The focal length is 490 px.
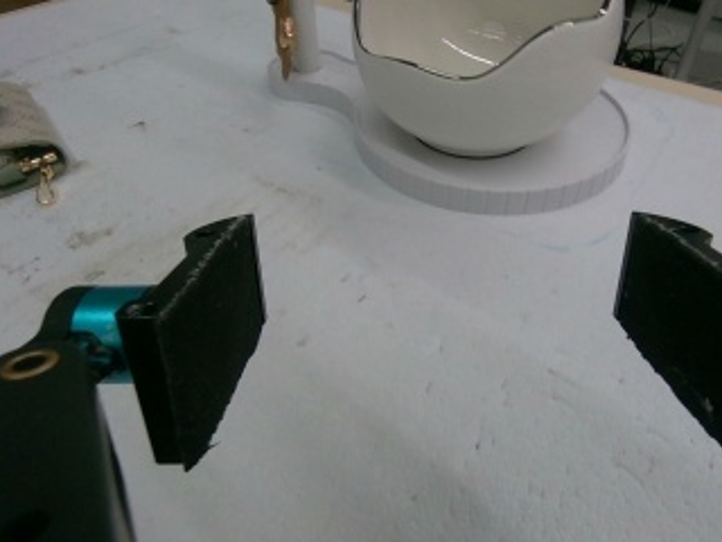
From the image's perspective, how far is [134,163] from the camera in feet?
1.001

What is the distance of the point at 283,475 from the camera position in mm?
162

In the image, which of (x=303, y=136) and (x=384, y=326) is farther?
(x=303, y=136)

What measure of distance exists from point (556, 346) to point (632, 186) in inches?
5.08

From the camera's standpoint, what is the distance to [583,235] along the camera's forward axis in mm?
233

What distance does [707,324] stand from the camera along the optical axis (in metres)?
0.079

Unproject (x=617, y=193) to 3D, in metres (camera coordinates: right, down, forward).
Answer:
(0.140, -0.043, 0.257)

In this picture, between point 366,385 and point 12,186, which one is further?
point 12,186

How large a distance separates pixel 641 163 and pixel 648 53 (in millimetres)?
1857

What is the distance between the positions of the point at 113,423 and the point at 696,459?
200 mm

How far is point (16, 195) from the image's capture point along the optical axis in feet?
0.950

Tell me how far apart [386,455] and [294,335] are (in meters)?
0.064

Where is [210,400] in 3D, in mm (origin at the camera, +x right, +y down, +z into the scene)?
(-26, 23, 88)

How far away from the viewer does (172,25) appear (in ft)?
1.568

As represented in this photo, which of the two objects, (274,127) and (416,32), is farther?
(274,127)

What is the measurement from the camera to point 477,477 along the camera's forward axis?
6.10 inches

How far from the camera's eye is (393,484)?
15.6 cm
